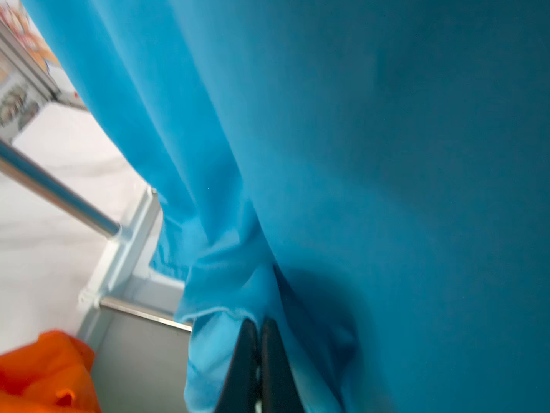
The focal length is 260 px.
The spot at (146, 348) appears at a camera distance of 33.0cm.
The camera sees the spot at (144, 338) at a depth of 33.5cm.
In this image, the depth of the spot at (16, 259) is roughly 37.8cm.
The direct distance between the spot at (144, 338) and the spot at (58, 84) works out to 57.3cm.
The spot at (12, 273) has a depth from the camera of 36.9cm.
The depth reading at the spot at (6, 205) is 41.8cm.
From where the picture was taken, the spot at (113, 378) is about 31.7cm away.
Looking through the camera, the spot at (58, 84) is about 54.3cm away.
